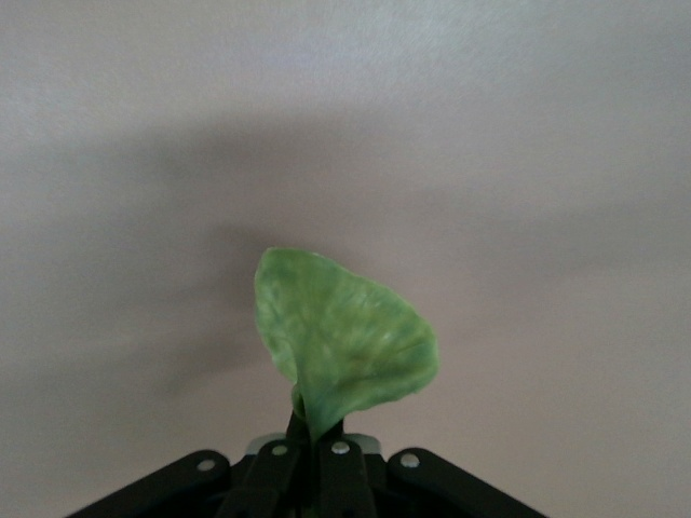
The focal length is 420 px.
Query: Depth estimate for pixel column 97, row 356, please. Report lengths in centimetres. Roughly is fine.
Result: 27
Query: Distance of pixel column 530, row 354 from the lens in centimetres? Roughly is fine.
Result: 31
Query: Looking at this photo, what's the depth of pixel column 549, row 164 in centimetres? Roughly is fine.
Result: 26
